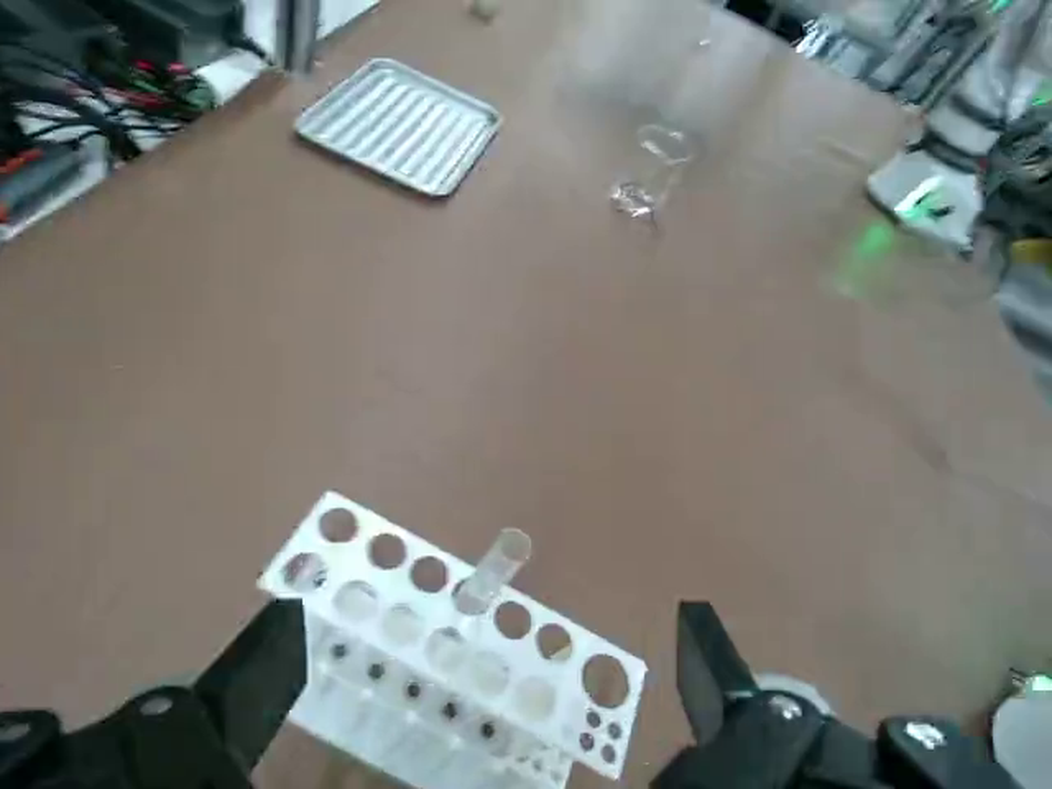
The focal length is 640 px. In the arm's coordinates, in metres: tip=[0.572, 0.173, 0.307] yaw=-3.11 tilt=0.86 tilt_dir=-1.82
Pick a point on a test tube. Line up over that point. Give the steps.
Test tube: pixel (490, 571)
Where the gripper would land: below the picture
Offset right in the picture ≈ 0.037 m
Offset up in the picture ≈ 0.086 m
Picture right, in the arm's axes = (cos(yaw), sin(yaw)) = (cos(-3.11), sin(-3.11)) = (-1.000, -0.032)
Picture up, in the arm's axes = (-sin(yaw), cos(yaw)) = (0.032, -1.000)
Move = offset right * picture right + offset up * picture up = 0.037 * (-1.000, -0.032) + 0.086 * (0.032, -1.000) = (-0.034, -0.087) m
New position = tip + move = (0.572, 0.173) + (-0.034, -0.087) = (0.538, 0.086) m
Distance to move = sqrt((-0.034)^2 + (-0.087)^2) = 0.093 m
Lined up before moving (within 0.02 m)? 0.093 >= 0.02, so no
